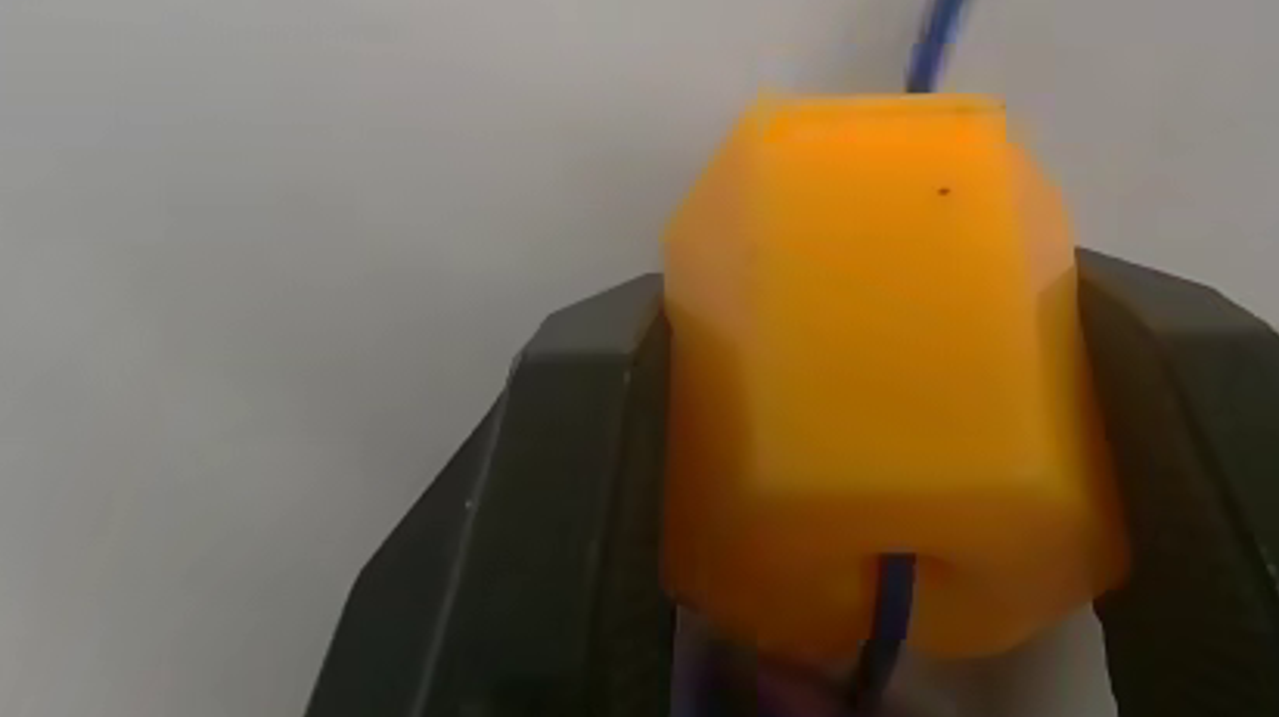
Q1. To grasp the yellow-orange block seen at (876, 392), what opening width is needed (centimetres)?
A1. Around 2.8 cm, I'd say.

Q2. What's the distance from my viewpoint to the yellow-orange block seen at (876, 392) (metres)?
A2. Its depth is about 0.078 m.

